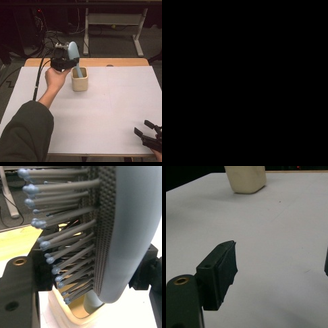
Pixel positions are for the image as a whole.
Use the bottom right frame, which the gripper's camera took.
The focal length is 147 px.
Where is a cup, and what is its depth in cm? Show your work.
Location: (246, 179)
Edge pixels: (229, 180), (266, 180)
Apparent size = 266 − 229 = 37 px
Physical size ≈ 9.6 cm
Depth = focal length × physical size ÷ apparent size = 147 × 9.6 ÷ 37 = 38.1 cm
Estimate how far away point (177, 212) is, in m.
0.359
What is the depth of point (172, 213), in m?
0.362
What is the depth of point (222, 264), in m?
0.076
